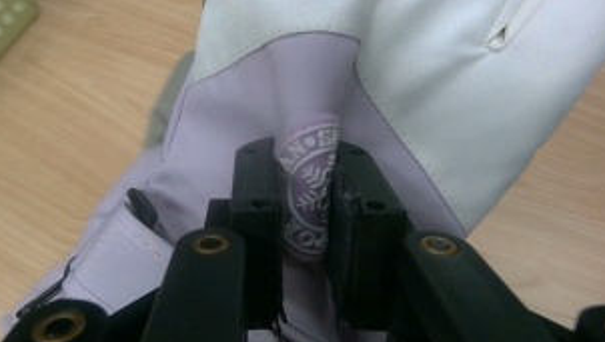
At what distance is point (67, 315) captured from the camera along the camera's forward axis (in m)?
0.06

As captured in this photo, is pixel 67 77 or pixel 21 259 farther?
pixel 67 77

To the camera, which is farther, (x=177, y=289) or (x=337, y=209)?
(x=337, y=209)

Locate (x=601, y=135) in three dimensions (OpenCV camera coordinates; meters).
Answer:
(0.201, -0.025, 0.316)

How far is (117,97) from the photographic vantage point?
1.089 feet

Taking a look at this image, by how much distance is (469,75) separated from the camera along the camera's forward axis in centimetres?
11.3

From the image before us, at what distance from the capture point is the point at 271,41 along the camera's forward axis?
9.7 cm

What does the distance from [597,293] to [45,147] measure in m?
0.38

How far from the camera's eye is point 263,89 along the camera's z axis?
0.11m

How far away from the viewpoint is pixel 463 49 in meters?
0.11

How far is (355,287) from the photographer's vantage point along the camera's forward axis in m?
0.08

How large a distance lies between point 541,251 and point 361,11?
244 mm

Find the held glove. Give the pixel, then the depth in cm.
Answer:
(391, 59), 10.9 cm

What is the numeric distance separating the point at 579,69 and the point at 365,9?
0.182 ft

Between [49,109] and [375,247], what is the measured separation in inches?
13.19

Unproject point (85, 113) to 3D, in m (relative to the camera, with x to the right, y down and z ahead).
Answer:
(-0.172, -0.046, 0.326)

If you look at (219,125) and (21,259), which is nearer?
(219,125)

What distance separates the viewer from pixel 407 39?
10.7cm
